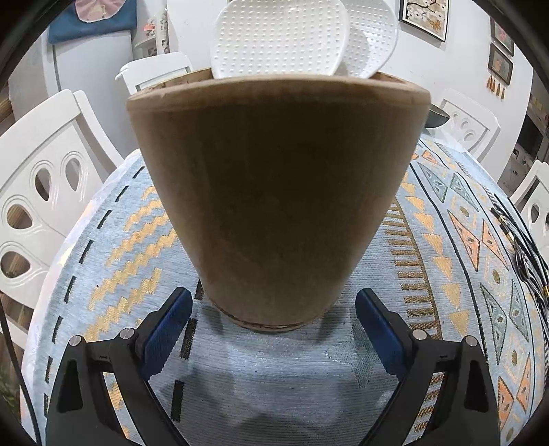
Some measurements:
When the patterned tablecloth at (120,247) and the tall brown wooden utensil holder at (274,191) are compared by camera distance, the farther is the patterned tablecloth.
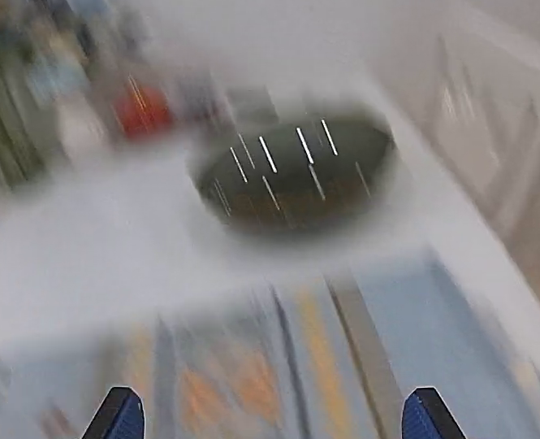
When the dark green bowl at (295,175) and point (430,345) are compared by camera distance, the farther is the dark green bowl at (295,175).
